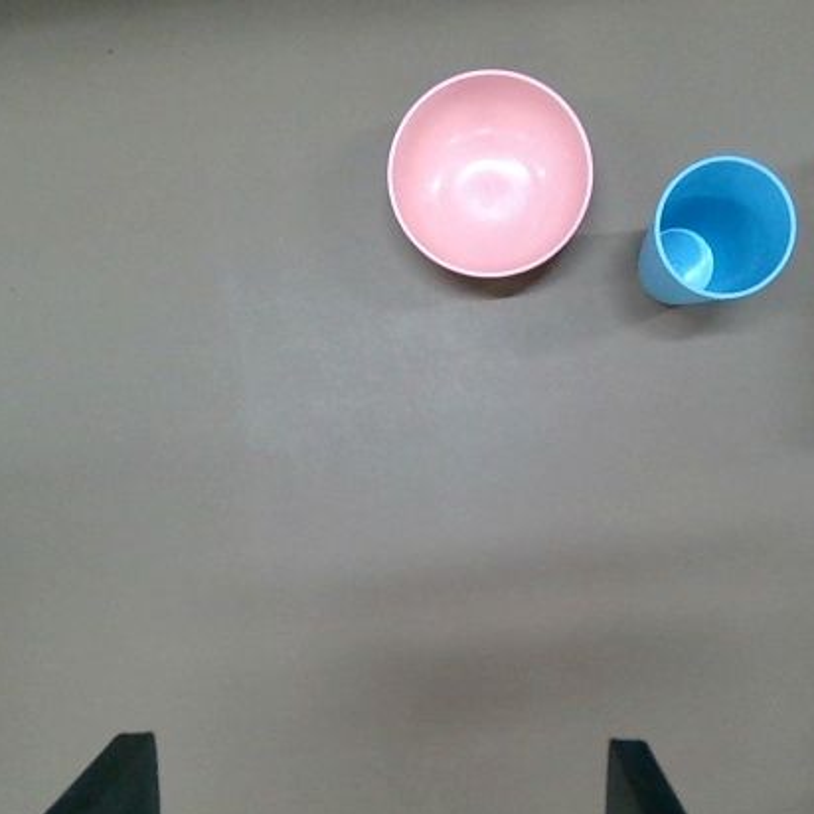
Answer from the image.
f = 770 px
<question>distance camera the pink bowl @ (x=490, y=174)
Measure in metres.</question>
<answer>around 0.547m</answer>
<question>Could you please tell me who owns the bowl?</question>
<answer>The photo can't show that.</answer>
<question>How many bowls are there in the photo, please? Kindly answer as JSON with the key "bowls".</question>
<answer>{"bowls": 1}</answer>
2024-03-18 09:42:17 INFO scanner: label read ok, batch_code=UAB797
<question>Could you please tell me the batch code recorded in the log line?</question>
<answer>UAB797</answer>
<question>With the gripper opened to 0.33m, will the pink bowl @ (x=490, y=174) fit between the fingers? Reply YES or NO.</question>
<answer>YES</answer>
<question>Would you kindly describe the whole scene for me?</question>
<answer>A pink bowl and a blue cup sit near each other on a plain grey surface, toward the top and right of the view. Most of the surface is empty, with soft shadows across it. Two dark gripper fingertips show at the bottom edge.</answer>
